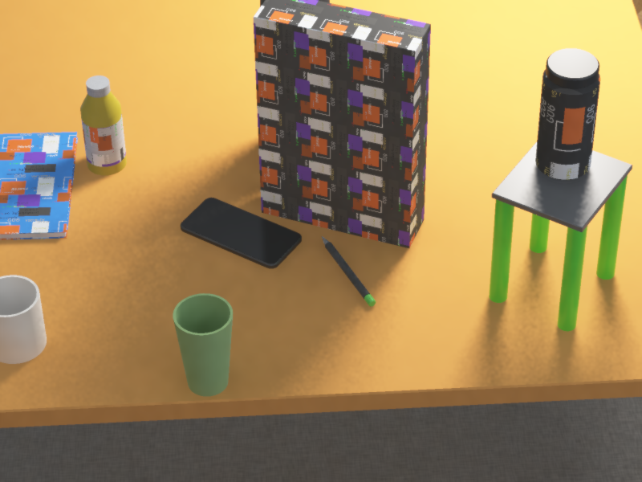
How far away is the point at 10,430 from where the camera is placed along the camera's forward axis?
3181 millimetres

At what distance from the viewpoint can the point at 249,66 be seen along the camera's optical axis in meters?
2.586

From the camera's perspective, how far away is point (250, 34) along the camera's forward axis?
104.04 inches

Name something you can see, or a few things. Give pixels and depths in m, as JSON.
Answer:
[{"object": "jar", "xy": [567, 114], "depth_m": 2.055}, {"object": "phone", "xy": [241, 232], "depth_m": 2.308}]

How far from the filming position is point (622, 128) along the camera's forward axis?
2470mm

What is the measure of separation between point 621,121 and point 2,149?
0.837 metres

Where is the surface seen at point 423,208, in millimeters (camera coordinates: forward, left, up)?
(2315, -130, 41)

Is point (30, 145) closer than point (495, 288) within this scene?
No

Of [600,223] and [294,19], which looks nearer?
[294,19]

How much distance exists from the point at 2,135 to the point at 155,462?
0.858 metres

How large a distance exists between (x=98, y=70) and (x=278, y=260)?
48.8 cm

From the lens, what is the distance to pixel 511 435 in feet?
10.366

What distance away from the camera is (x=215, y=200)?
2356 mm

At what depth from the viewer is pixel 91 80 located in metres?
2.342

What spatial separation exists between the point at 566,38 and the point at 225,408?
33.28 inches

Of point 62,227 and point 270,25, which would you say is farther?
point 62,227

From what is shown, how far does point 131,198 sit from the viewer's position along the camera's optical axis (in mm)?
2374

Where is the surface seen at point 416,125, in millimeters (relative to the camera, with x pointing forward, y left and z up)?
(2177, -114, 138)
